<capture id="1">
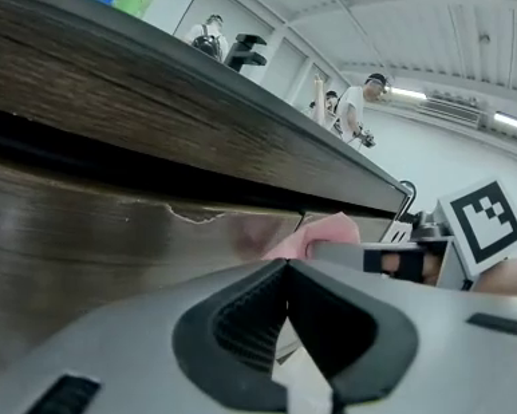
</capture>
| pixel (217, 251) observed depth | 19 centimetres |
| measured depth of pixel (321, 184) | 21 centimetres |
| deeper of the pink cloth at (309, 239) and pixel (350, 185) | pixel (350, 185) |
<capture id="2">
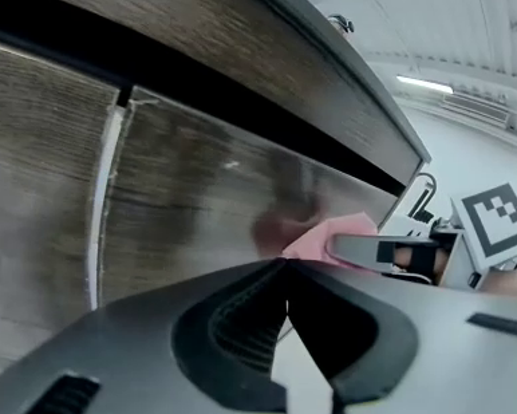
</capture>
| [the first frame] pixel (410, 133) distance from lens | 357 centimetres |
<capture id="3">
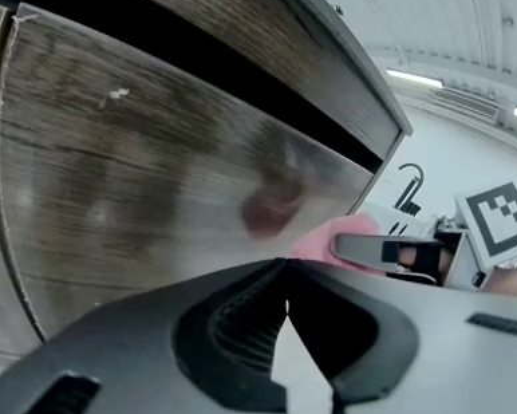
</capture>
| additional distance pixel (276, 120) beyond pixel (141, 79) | 5 centimetres |
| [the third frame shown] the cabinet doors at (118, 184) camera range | 12 centimetres |
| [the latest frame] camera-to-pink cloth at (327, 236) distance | 21 centimetres |
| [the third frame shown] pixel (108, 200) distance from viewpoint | 12 centimetres |
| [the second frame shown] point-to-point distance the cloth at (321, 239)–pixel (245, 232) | 9 centimetres |
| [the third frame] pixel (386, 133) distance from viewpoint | 21 centimetres |
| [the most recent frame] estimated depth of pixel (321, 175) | 21 centimetres |
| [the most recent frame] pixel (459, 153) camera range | 260 centimetres |
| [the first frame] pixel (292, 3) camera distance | 234 centimetres |
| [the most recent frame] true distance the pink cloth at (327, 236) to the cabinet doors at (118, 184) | 20 centimetres |
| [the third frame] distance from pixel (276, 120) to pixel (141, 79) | 9 centimetres |
